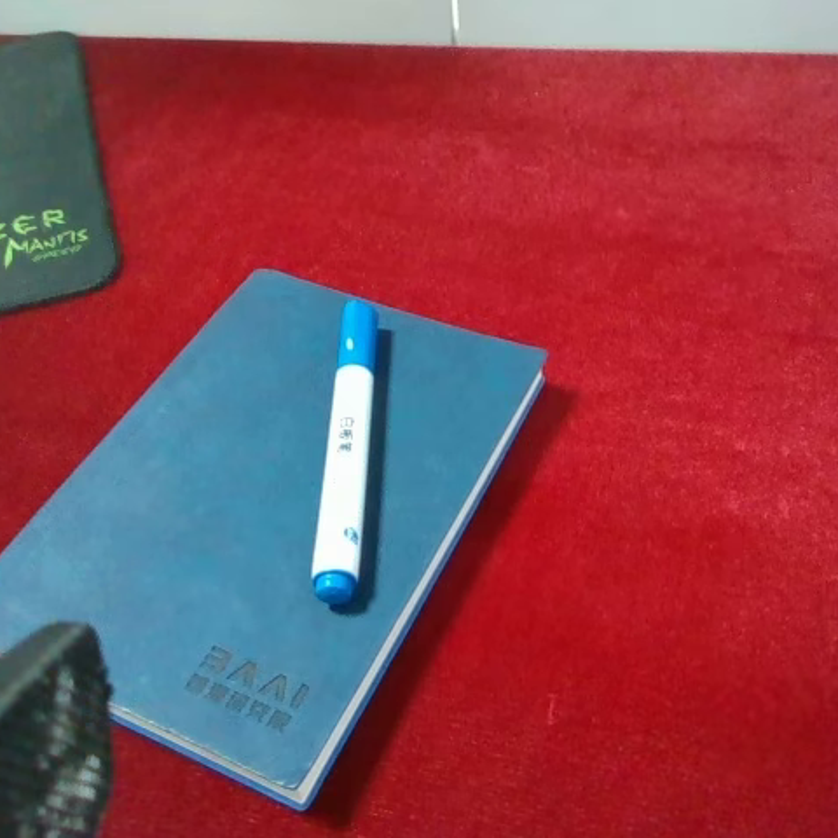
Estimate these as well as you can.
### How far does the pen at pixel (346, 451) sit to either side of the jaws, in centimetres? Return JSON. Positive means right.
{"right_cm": -5.3}

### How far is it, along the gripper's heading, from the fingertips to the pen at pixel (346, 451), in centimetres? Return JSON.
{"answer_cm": 27.6}

